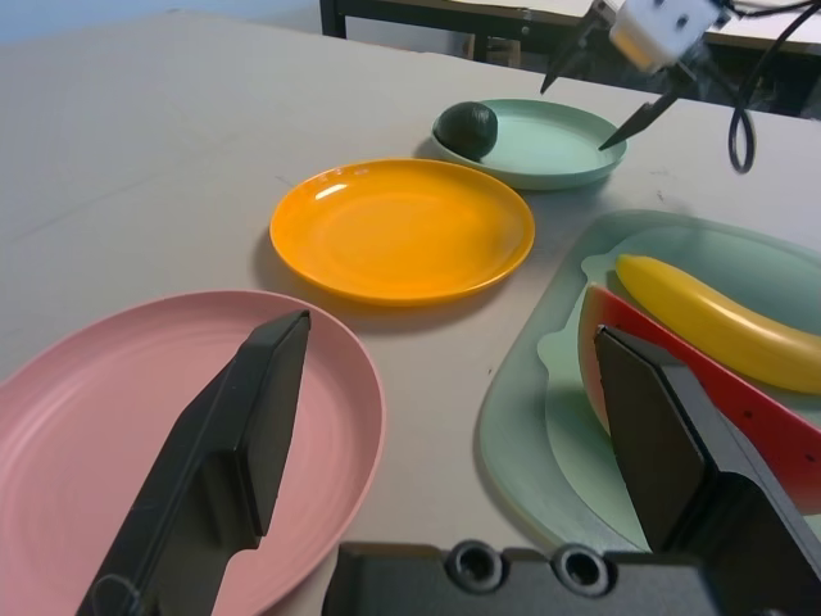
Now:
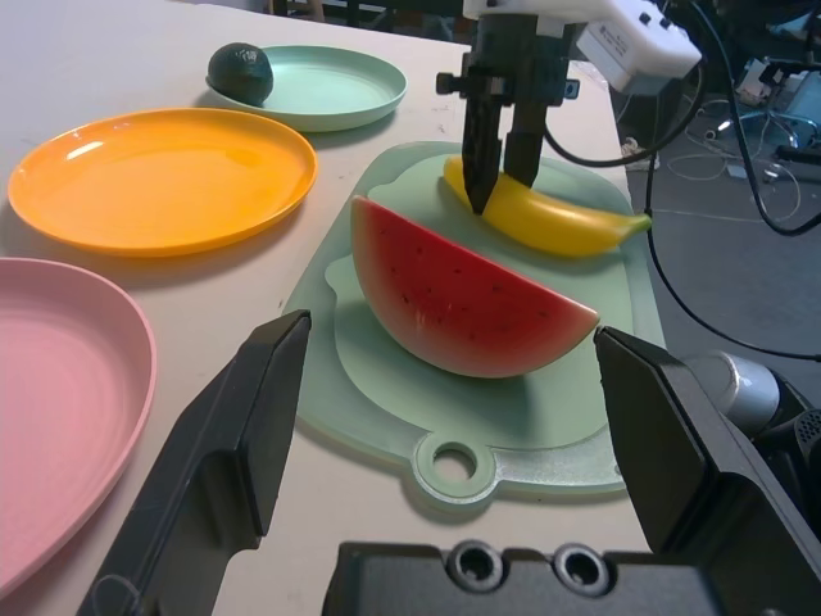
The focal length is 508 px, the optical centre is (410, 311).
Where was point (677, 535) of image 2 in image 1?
on the gripper
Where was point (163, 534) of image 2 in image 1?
on the gripper
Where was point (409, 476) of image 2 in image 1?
hidden
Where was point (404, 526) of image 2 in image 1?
out of view
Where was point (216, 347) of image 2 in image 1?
[429, 405]
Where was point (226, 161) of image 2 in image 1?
[446, 214]
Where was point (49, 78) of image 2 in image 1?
[303, 123]
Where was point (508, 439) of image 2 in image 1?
hidden
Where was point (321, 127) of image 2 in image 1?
[536, 186]
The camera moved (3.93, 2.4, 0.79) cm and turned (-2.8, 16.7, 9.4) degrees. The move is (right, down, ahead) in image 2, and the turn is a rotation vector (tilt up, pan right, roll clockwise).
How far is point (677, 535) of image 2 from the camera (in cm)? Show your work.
Match in image 1: it moves with the camera, so can't triangulate
Depth by eye ~ 8.5 cm
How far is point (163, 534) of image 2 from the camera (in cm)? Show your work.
Match in image 1: it moves with the camera, so can't triangulate
Depth by eye ~ 6.7 cm
